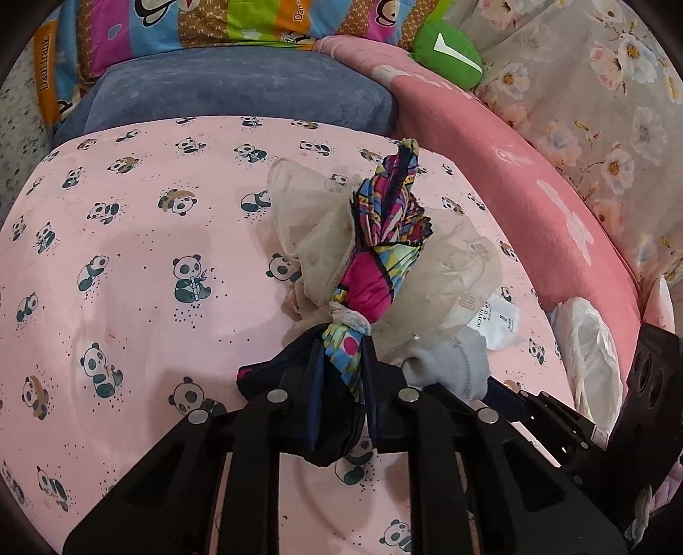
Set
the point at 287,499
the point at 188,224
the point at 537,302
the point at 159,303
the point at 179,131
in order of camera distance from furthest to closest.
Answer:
the point at 537,302
the point at 179,131
the point at 188,224
the point at 159,303
the point at 287,499

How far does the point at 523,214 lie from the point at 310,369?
1.685 ft

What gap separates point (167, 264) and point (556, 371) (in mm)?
404

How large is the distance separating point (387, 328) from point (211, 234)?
0.139 m

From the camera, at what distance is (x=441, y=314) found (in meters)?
0.144

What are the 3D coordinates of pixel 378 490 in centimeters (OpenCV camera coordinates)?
(2.2, 13.1, 12.1)

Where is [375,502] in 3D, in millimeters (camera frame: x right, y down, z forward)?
(20, 138, 116)

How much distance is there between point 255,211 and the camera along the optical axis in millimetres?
198

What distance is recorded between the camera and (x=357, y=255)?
0.132 metres

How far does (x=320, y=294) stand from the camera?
0.144m

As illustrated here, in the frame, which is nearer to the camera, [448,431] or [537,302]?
[448,431]

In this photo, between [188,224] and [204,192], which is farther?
[204,192]

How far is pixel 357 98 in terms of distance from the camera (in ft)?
1.686

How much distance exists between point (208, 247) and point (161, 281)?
42mm

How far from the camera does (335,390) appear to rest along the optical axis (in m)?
0.106

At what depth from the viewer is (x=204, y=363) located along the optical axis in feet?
0.429

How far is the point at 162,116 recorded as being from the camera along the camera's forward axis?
282 mm

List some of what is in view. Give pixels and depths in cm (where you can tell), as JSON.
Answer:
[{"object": "panda-print bed sheet", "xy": [128, 256], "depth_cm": 14.3}, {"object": "blue cushion", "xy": [239, 90], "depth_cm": 35.1}, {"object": "white plastic bag", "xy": [593, 342]}]
